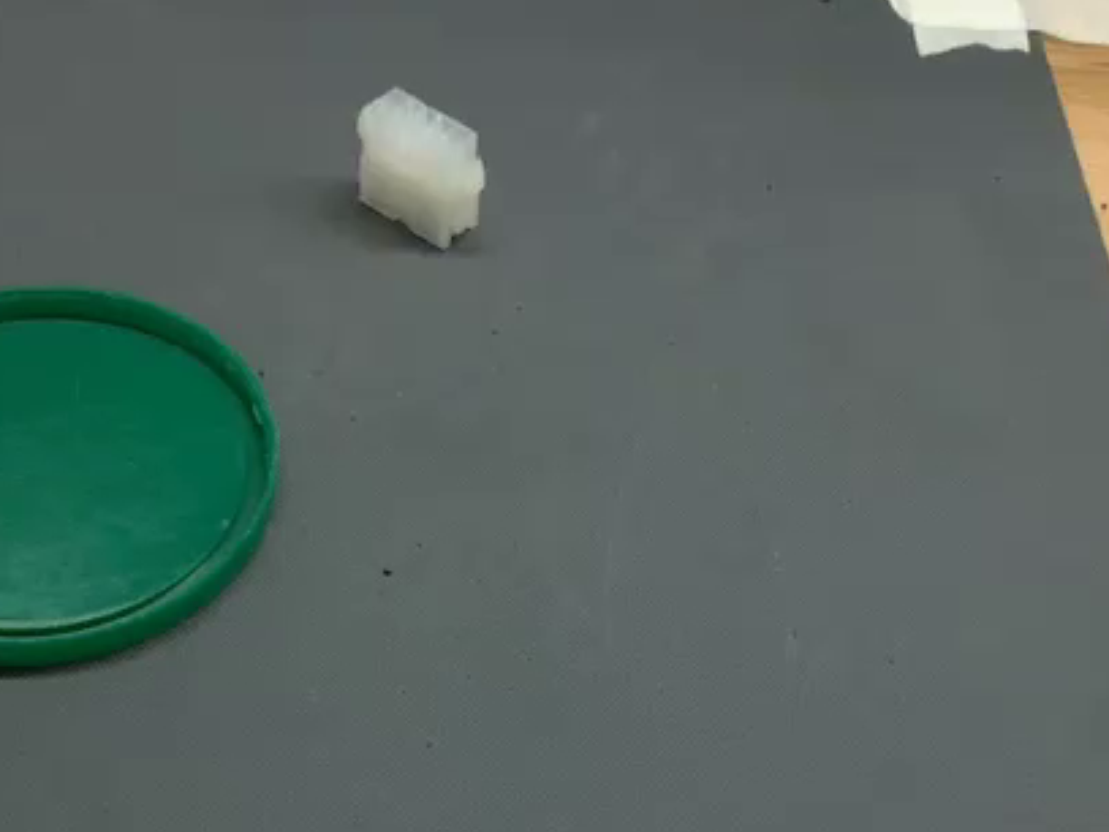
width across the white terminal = 3.0 cm
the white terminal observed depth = 34.4 cm
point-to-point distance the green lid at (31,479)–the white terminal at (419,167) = 10.5 cm
